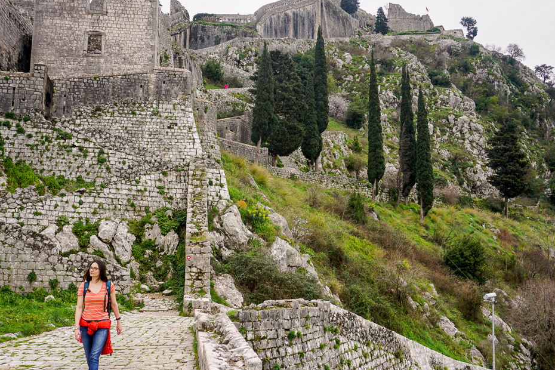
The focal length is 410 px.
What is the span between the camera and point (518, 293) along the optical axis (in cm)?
2615

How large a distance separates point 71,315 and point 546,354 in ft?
75.9

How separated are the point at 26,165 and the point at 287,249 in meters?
10.4

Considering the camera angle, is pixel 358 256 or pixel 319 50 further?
pixel 319 50

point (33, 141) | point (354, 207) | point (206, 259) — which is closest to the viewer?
point (206, 259)

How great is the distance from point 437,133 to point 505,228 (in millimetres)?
23624

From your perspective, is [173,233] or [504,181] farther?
[504,181]

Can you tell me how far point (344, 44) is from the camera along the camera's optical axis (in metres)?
76.9

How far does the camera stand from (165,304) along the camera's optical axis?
11781mm

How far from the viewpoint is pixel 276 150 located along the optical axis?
33.5m

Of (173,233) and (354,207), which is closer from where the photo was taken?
(173,233)

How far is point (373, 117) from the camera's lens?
1418 inches

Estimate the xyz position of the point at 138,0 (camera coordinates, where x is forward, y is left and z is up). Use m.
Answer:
(21.32, 7.31, 9.65)

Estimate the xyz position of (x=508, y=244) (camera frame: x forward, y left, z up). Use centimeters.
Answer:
(3352, -1817, -467)

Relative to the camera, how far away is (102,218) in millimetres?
14000

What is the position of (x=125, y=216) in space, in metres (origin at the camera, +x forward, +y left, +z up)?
(14.41, 5.37, -1.13)

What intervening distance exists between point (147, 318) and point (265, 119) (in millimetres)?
22780

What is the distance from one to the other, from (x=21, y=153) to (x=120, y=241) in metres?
6.16

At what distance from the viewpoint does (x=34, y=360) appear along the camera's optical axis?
6.45 metres

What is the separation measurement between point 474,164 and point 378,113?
2297cm

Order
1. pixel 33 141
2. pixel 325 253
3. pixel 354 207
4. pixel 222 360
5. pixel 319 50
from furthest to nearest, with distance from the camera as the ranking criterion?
1. pixel 319 50
2. pixel 354 207
3. pixel 325 253
4. pixel 33 141
5. pixel 222 360

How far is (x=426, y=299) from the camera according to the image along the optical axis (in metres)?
20.4

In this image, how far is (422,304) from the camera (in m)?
19.4
